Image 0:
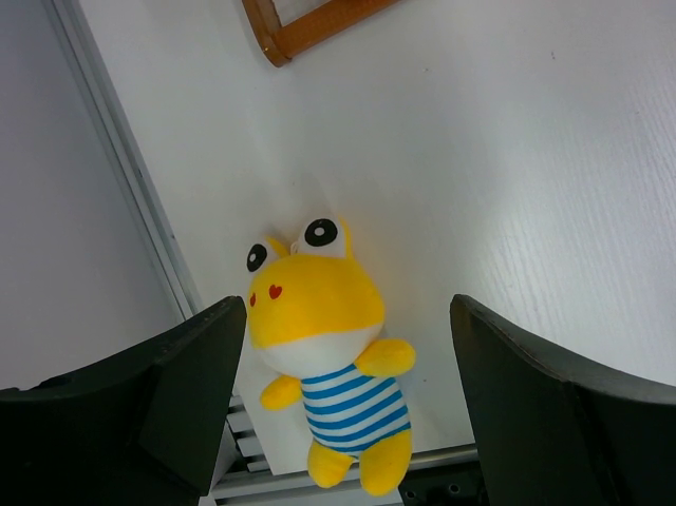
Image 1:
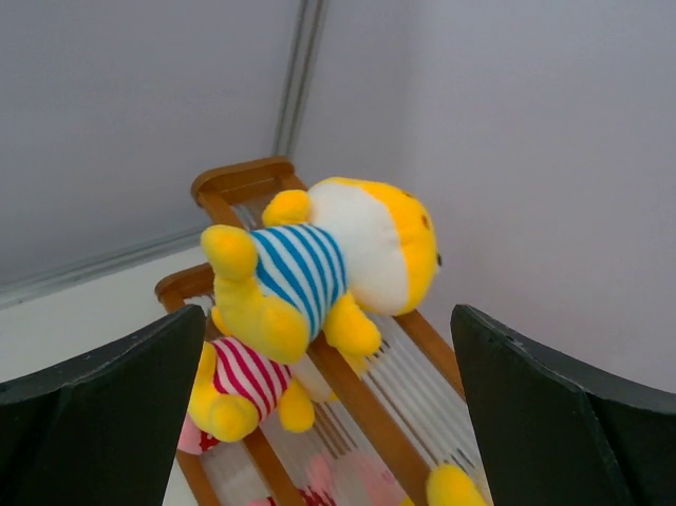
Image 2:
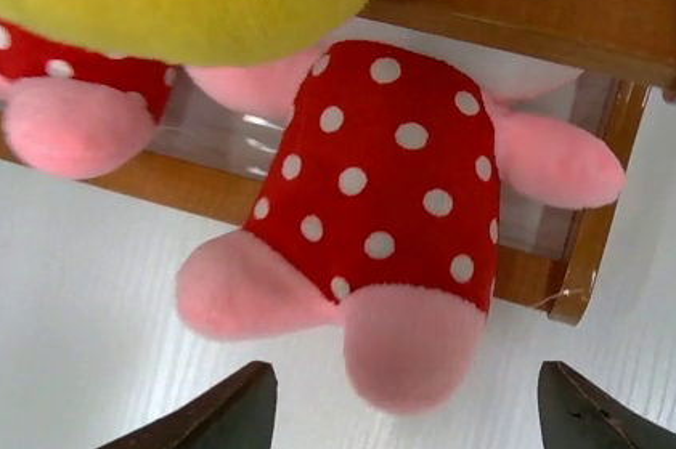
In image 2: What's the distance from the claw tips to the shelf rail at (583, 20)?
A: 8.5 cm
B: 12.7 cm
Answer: A
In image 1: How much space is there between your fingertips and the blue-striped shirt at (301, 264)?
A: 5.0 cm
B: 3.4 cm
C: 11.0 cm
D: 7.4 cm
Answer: C
